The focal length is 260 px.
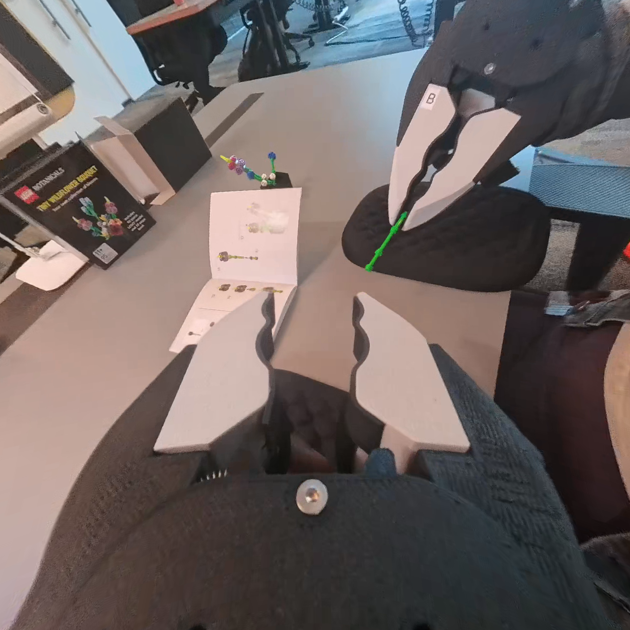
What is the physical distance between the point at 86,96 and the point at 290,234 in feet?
17.292

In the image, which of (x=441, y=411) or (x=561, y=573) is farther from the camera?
(x=441, y=411)

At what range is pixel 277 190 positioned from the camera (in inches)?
11.06

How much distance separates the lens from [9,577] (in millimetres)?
207

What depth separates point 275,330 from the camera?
10.06 inches

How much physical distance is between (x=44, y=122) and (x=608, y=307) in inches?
28.67

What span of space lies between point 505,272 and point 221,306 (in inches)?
10.77

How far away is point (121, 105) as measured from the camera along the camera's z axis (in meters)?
3.878

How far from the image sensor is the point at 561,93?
0.156 m

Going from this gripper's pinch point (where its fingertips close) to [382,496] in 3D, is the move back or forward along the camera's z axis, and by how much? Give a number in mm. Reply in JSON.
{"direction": "back", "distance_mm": 95}

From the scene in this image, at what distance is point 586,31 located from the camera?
14.4 centimetres

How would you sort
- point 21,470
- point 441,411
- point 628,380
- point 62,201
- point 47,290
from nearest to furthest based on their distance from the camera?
point 441,411, point 628,380, point 21,470, point 62,201, point 47,290

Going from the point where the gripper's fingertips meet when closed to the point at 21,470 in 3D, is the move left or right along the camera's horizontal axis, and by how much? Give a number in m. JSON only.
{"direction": "left", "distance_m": 0.284}

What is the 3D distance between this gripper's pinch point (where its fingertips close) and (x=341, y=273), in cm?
14.7

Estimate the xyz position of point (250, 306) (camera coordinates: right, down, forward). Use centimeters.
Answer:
(-2.8, -0.3, 11.4)

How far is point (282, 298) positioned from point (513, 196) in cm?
24.4

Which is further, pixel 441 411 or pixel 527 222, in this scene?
pixel 527 222

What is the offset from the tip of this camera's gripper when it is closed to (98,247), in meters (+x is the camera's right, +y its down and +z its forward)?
(-0.321, -0.091, 0.250)

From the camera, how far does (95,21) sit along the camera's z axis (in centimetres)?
341.6

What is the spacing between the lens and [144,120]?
421mm

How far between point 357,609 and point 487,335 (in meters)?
0.217

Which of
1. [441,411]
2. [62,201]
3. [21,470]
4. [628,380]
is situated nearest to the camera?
[441,411]

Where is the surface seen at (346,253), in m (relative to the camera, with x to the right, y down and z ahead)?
(0.034, -0.067, 0.288)

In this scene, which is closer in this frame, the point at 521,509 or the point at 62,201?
the point at 521,509

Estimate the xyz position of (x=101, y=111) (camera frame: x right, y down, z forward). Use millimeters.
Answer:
(-3000, -2861, 3715)

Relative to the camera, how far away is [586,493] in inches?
7.55

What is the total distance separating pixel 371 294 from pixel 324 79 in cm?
61.1
